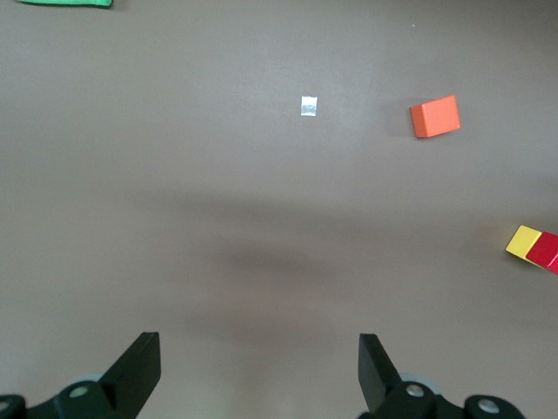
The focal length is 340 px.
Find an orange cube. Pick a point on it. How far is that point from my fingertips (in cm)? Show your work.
Where the fingertips would meet: pixel (260, 341), depth ≈ 16.4 cm
Orange cube: pixel (434, 117), depth ≈ 49.1 cm
Ahead = object depth − fingertip depth = 49.1 − 16.4 = 32.7 cm
Right of the fingertips ≈ 23.4 cm
Down from the fingertips ≈ -20.2 cm
Total distance = √(ahead² + right² + down²) = √(32.7² + 23.4² + (-20.2)²) = 45.0 cm
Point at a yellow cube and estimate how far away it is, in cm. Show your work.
Location: (526, 236)
Edges: (520, 257), (533, 229)
Apparent size = √((533 − 520)² + (257 − 229)²) = 31 px
True size ≈ 4.9 cm
Distance from the camera = focal length × true size ÷ apparent size = 340 × 4.9 ÷ 31 = 53.7 cm
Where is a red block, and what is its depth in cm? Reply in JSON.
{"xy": [543, 253], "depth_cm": 50.2}
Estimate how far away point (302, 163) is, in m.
0.56
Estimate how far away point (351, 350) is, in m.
0.63
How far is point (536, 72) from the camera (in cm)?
51.5
